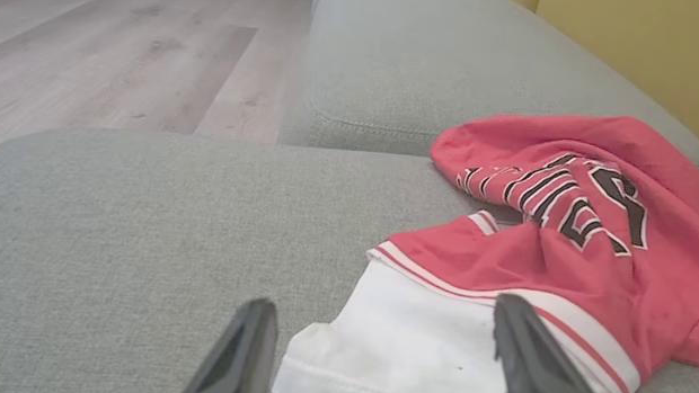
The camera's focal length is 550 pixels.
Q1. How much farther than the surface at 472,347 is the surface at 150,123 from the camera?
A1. That's about 117.1 cm.

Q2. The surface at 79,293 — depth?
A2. Depth: 27.3 cm.

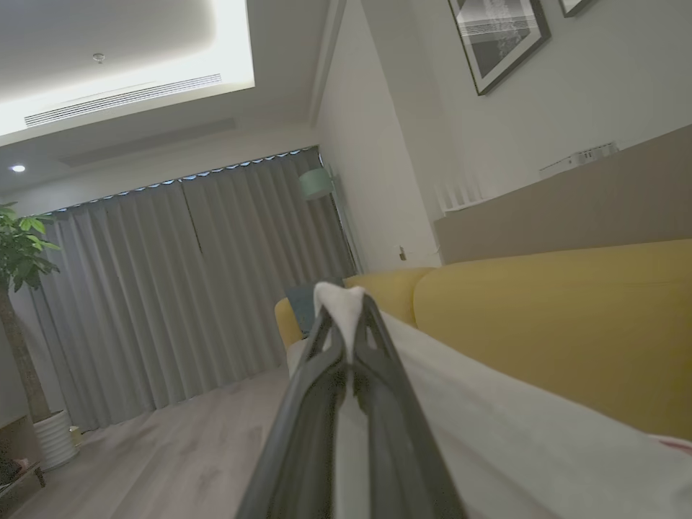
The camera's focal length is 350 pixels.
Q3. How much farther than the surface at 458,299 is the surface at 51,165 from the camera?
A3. That's about 183.0 cm.

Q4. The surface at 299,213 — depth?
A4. Depth: 370.3 cm.

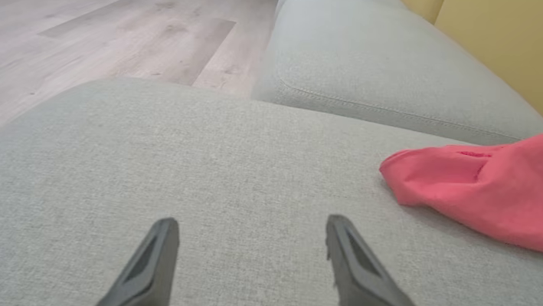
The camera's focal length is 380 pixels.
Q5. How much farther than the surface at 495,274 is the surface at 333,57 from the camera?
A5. That's about 47.8 cm.

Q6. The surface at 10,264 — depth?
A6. Depth: 20.2 cm.

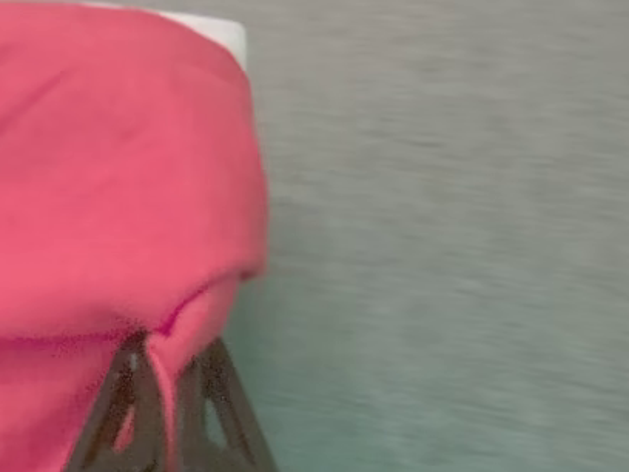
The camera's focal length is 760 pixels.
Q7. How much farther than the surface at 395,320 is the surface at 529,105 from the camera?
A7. That's about 2.9 cm.

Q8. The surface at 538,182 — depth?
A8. Depth: 18.7 cm.

